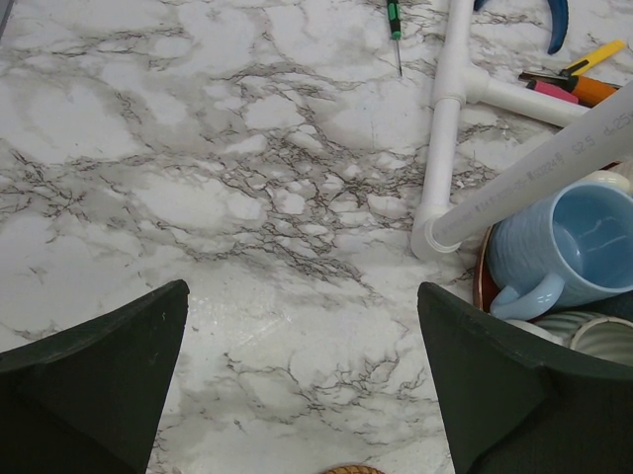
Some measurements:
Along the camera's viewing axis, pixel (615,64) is 47.0 cm out.
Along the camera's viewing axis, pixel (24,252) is 32.1 cm out.
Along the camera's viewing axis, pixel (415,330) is 34.7 cm out.
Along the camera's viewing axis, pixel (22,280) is 31.4 cm out.
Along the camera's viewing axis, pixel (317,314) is 33.9 cm out.
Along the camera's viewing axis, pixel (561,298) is 30.6 cm out.
